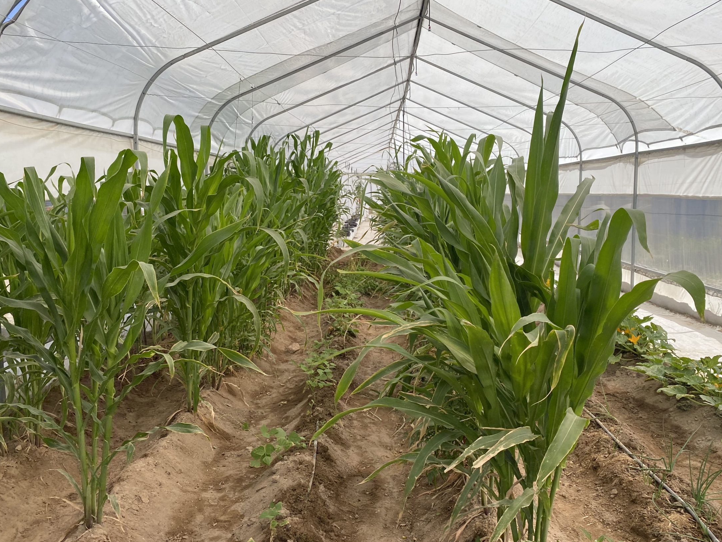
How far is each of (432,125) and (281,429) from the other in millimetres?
9193

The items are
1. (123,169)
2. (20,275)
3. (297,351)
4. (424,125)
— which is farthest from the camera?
(424,125)

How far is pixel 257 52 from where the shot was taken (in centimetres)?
454

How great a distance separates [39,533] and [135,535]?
0.26 meters

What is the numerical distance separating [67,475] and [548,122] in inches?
51.2

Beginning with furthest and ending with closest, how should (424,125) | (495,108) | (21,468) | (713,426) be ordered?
(424,125), (495,108), (713,426), (21,468)

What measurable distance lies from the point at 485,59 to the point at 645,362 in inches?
142

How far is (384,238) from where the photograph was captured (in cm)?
389

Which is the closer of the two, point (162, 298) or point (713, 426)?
point (162, 298)

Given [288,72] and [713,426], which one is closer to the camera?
[713,426]

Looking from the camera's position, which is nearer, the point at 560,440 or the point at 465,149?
the point at 560,440

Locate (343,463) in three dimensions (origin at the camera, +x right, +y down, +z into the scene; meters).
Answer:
(-0.06, 0.63, 1.89)

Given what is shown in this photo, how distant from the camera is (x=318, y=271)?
439cm

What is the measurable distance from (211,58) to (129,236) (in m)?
2.97

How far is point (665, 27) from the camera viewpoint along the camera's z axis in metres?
3.40

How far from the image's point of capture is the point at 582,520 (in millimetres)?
1578

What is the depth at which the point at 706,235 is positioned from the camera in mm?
4375

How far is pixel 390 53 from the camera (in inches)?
244

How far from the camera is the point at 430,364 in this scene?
115 cm

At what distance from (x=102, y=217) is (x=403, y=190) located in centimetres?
63

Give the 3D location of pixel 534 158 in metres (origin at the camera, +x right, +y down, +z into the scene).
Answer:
(0.32, -0.20, 1.03)

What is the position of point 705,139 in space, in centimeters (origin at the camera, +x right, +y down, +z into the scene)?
(260, -99, 427)

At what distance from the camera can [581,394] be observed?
1034mm
